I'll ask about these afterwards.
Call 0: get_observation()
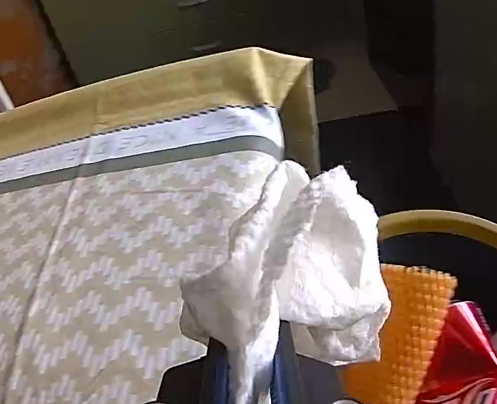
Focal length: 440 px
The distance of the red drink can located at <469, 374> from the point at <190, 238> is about 22.8 centimetres.
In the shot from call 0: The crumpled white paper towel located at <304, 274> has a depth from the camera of 11.7 centimetres.
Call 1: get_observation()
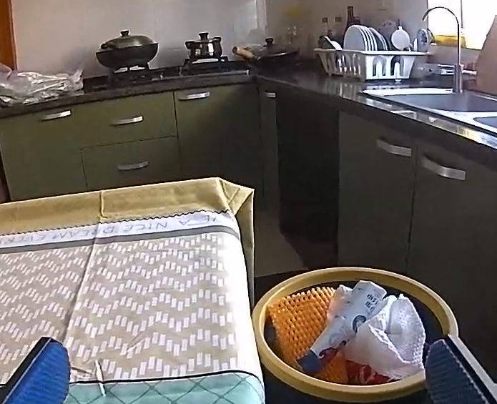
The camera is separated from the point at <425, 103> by 117.1 centimetres.
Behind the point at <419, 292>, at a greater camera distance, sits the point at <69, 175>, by 147.4 centimetres.
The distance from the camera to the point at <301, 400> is 38.7 centimetres.
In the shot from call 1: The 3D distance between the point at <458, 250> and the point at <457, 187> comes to 12.1 centimetres.
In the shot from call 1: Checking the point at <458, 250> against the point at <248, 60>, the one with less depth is the point at <458, 250>.
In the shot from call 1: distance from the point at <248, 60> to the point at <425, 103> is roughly 115.4 centimetres
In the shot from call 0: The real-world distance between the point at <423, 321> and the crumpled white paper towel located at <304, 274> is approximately 19.6 centimetres.
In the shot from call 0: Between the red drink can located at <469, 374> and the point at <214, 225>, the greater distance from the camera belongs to the point at <214, 225>.
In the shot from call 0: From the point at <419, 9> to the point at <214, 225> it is 95.9 centimetres.
